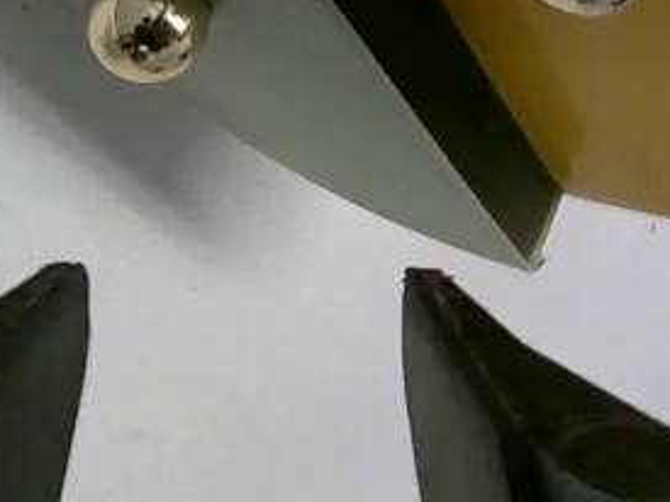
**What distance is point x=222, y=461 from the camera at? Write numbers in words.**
three hundred seven millimetres

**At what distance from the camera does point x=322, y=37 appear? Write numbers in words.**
one hundred sixty-six millimetres

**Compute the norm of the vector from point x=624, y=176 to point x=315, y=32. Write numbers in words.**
eighty-two millimetres

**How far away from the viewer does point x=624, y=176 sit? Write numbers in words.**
two hundred ten millimetres

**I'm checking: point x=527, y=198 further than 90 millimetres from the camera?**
yes

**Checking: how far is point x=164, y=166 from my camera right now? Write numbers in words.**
two hundred sixty-one millimetres

